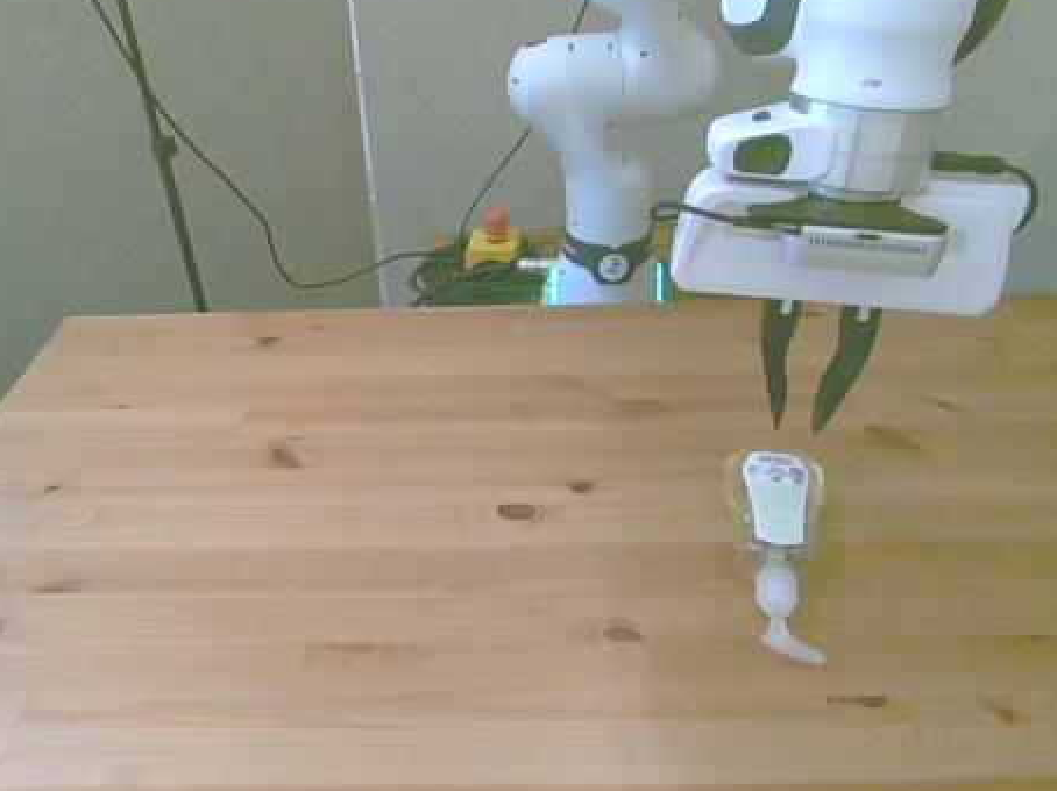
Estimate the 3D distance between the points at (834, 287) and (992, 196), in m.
0.099
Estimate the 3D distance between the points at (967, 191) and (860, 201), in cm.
6.1
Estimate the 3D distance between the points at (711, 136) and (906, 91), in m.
0.108
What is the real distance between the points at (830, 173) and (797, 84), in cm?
5.6
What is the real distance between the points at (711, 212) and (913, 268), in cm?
12.7
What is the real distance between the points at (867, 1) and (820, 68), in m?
0.042
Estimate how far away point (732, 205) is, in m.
0.559
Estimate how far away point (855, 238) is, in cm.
55.8
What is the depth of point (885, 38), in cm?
48.3
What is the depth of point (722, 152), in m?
0.532
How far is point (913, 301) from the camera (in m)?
0.567
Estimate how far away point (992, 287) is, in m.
0.554
